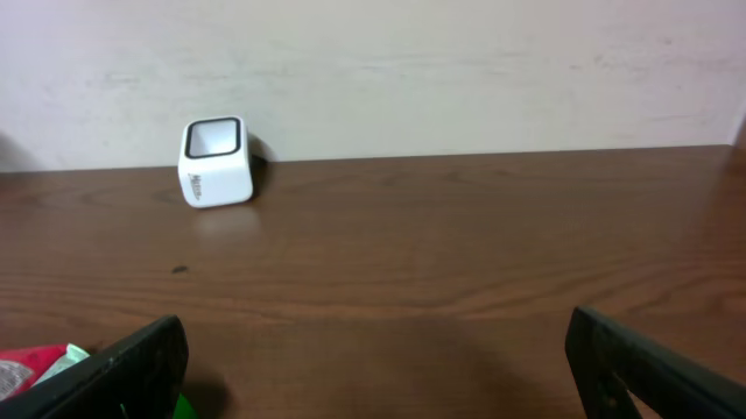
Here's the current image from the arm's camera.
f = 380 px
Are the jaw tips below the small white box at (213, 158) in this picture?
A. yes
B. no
A
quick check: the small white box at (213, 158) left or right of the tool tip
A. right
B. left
B
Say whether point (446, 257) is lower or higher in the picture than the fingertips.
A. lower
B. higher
B
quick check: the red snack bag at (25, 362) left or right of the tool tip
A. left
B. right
A
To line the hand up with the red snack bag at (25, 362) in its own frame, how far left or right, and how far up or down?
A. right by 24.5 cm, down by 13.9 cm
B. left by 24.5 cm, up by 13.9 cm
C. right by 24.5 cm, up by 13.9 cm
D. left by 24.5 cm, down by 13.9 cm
D
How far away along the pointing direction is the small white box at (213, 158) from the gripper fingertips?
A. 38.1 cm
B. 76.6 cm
A
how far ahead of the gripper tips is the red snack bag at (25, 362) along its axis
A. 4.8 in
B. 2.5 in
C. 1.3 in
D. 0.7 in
A
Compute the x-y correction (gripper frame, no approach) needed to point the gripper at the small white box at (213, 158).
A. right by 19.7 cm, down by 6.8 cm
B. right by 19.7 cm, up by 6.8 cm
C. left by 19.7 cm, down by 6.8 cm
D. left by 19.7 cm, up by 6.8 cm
C
